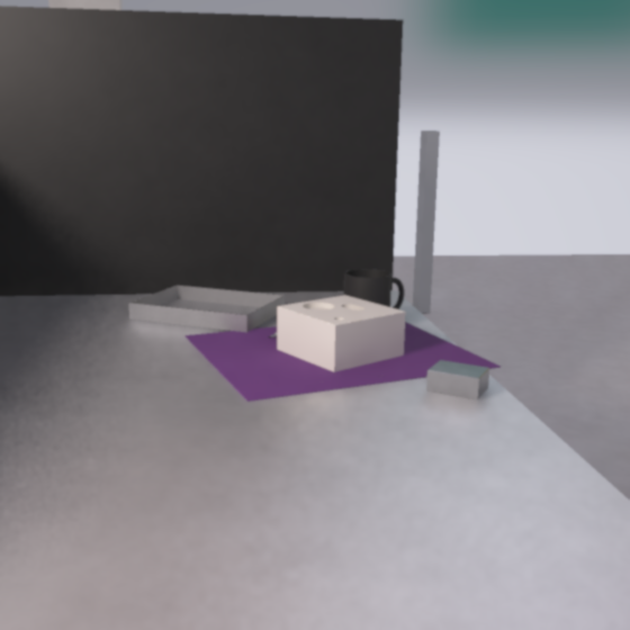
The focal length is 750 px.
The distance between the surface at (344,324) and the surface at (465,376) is 18.0 centimetres.
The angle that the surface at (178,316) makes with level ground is 90 deg.
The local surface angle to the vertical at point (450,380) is 1 deg.
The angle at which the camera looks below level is 14 deg.
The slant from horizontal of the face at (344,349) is 90 deg.
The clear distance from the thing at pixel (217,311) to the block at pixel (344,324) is 10.5 centimetres.
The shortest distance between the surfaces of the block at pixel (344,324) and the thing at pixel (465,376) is 10.4 centimetres.
